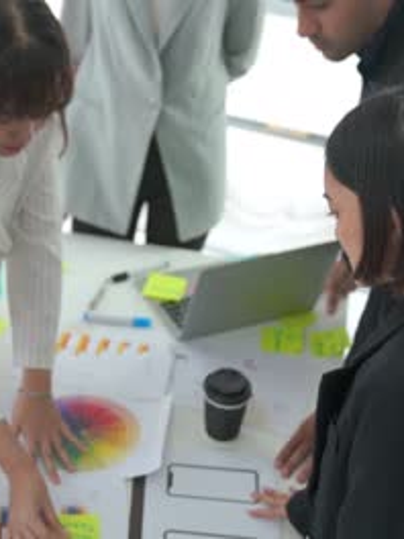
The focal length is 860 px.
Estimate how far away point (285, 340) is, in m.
1.586
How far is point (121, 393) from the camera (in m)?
1.457
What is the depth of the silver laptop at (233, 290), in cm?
155.7
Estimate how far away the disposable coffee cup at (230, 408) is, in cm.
132.4
